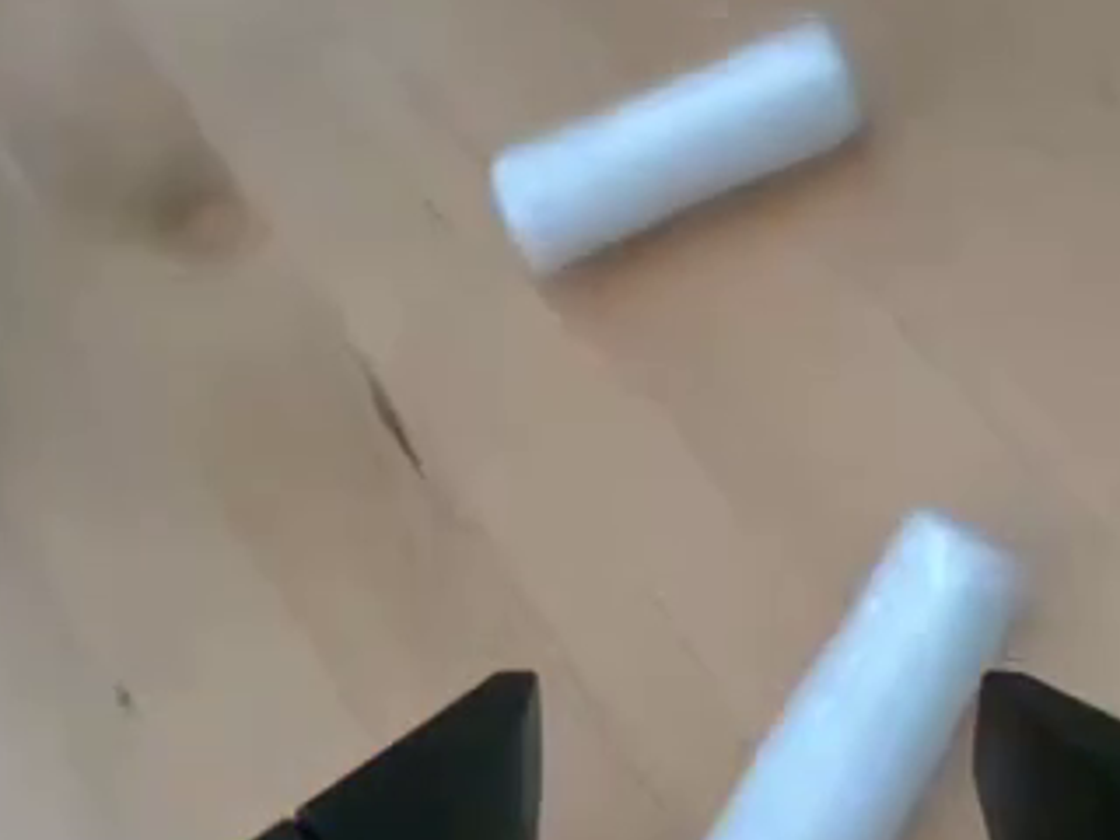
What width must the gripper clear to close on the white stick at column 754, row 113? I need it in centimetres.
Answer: About 2.4 centimetres.
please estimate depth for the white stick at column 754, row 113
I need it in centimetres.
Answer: 22.7 centimetres.
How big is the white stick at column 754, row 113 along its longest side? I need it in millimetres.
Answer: It's about 76 millimetres long.
